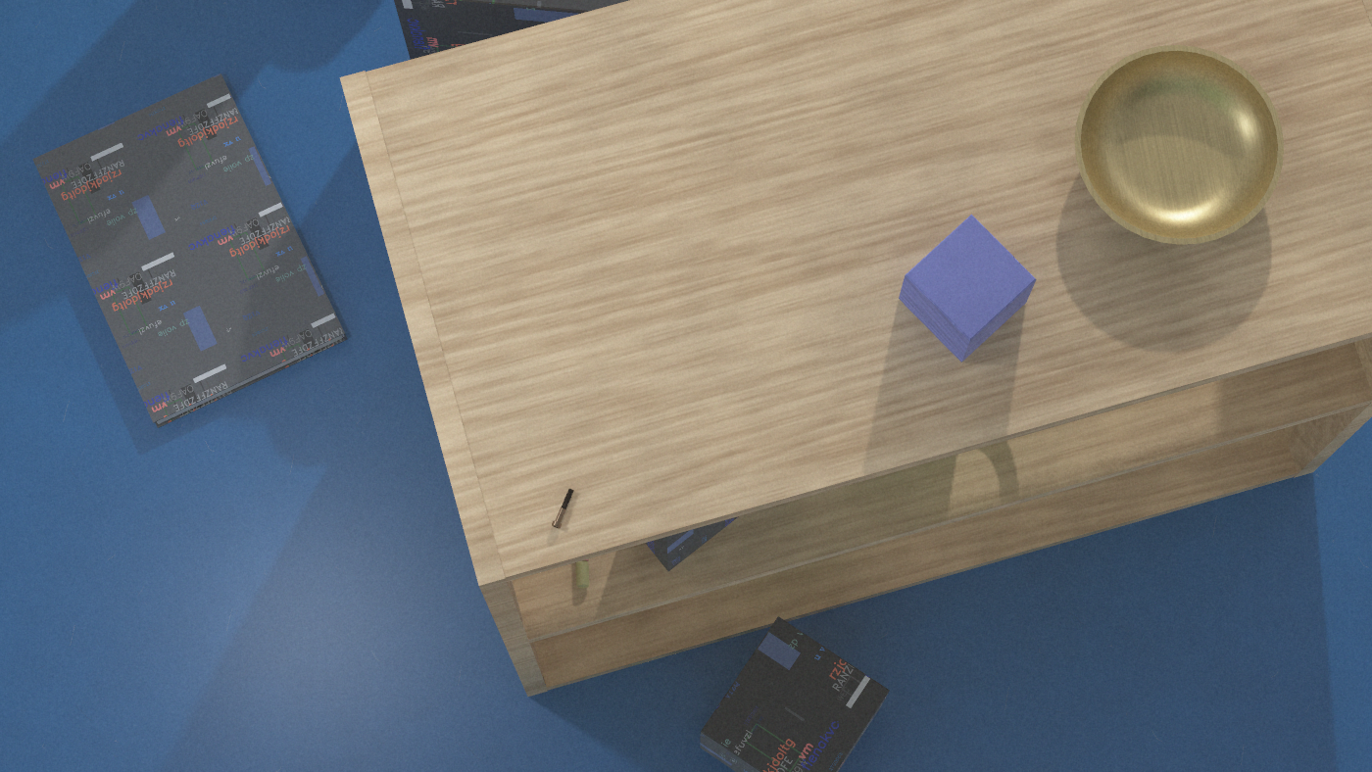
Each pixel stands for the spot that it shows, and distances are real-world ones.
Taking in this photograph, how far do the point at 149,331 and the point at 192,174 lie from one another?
0.356 ft

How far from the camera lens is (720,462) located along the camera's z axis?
1.409m

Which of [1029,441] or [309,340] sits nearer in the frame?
[1029,441]

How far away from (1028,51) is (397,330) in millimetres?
566

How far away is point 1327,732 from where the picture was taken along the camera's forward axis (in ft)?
5.944

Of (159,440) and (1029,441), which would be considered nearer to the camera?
(1029,441)

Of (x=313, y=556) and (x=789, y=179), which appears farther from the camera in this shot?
(x=313, y=556)

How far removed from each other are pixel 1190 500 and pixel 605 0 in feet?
1.617

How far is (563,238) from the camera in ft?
4.709

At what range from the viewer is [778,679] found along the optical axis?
172.8 centimetres

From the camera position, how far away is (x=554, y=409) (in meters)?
1.415

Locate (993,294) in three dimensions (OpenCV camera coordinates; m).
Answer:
(0.148, -0.044, 1.382)

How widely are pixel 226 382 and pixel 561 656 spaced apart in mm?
279

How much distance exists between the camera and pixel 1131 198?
143.4 centimetres

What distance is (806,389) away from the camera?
141.7 cm

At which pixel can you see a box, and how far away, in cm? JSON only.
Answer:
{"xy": [792, 707], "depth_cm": 172.4}

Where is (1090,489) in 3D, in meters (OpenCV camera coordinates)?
(0.258, 0.066, 1.834)

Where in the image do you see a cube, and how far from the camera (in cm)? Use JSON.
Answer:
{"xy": [966, 288], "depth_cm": 138.3}

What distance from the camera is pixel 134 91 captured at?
1.910 metres
